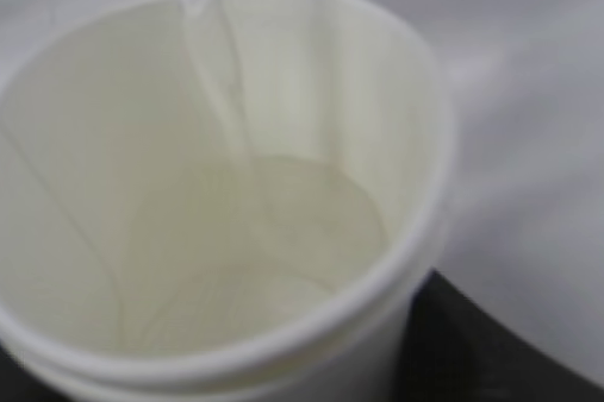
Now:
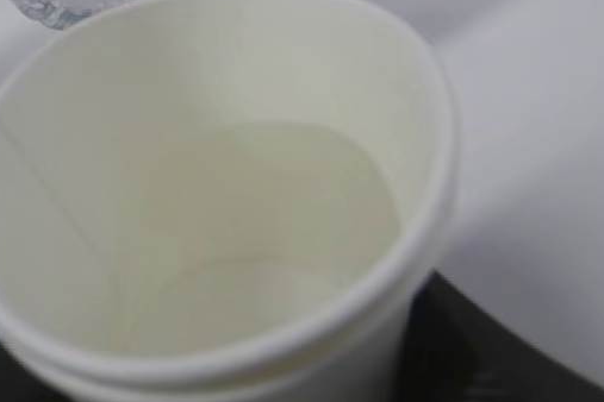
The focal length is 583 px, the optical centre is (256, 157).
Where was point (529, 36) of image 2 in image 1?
out of view
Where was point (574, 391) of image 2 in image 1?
on the gripper
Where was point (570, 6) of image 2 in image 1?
out of view
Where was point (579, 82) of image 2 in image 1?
out of view
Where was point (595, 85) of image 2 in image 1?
out of view
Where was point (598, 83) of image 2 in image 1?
out of view
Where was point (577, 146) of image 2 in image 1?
out of view
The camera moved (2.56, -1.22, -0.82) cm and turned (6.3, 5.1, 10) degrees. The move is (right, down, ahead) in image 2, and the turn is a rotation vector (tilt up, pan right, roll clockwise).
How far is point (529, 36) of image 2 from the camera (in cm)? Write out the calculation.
In image 1: out of view, so can't triangulate
Depth by eye: about 27.2 cm
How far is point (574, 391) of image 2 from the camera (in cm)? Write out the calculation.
In image 1: it moves with the camera, so can't triangulate
Depth by eye: about 7.0 cm
